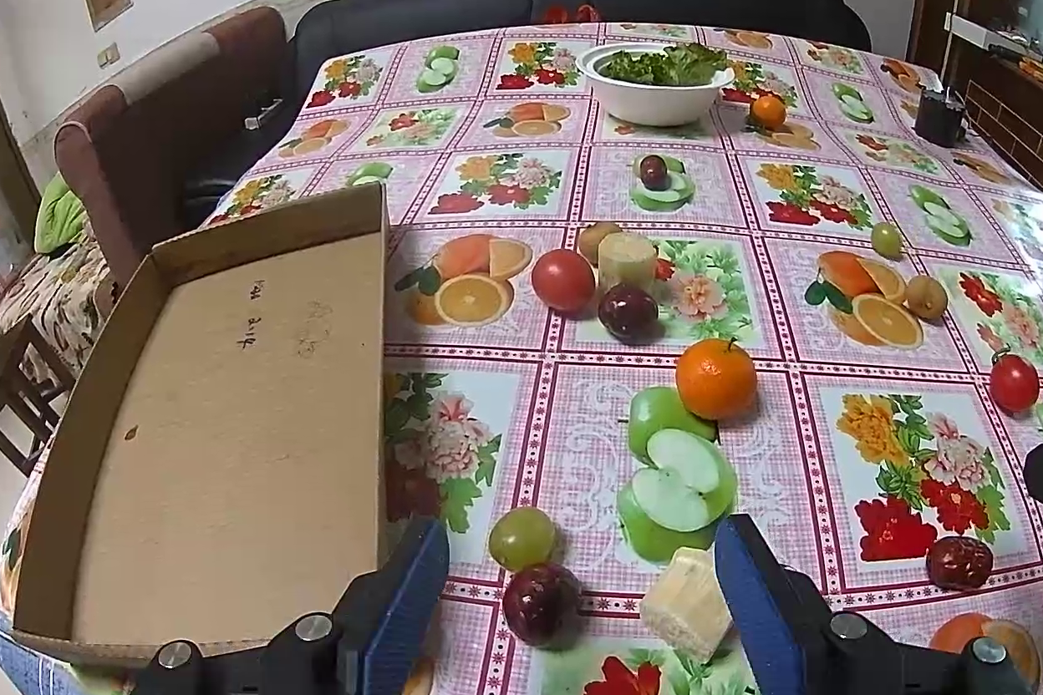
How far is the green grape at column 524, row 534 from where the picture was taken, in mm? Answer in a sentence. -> The distance between the lens and the green grape at column 524, row 534 is 178 millimetres.
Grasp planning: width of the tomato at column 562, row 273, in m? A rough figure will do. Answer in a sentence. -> From the image, the width of the tomato at column 562, row 273 is estimated at 0.04 metres.
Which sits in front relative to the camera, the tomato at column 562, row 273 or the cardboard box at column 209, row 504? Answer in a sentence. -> Of the tomato at column 562, row 273 and the cardboard box at column 209, row 504, the lower depth value goes to the cardboard box.
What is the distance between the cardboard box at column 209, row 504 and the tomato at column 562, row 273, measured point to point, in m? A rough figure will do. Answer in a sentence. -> The real-world distance between the cardboard box at column 209, row 504 and the tomato at column 562, row 273 is approximately 0.21 metres.
